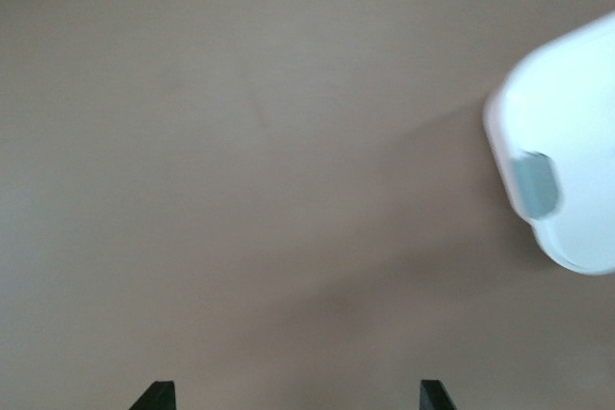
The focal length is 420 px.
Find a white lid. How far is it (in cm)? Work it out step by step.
Location: (573, 120)
Endpoints: (574, 32), (574, 269)
Span in the image = 269 - 32 = 237 px
Physical span ≈ 23.1 cm
Distance from the camera = focal length * physical span / span in the image = 420 * 23.1 / 237 = 40.9 cm
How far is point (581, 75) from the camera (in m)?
0.386
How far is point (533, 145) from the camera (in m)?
0.404
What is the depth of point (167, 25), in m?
0.513
